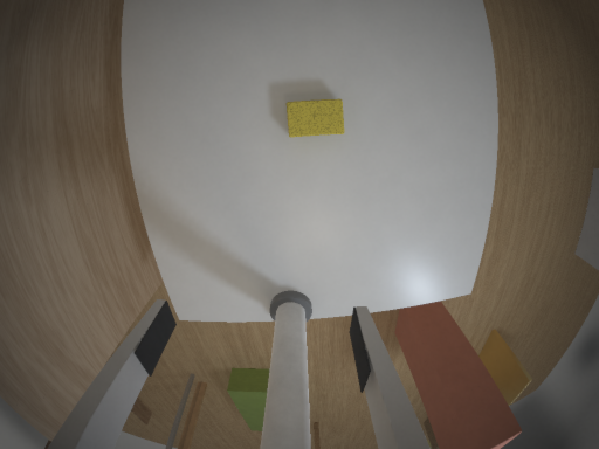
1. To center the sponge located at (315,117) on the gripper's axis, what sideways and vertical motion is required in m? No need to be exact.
0.05 m right, then 0.11 m up
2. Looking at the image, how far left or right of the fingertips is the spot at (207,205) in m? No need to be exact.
0.15 m left
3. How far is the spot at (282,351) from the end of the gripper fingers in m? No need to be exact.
0.28 m
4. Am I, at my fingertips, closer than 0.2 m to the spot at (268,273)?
no
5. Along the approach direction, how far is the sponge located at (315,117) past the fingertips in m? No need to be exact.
0.29 m
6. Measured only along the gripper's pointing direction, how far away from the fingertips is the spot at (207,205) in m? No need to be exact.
0.31 m
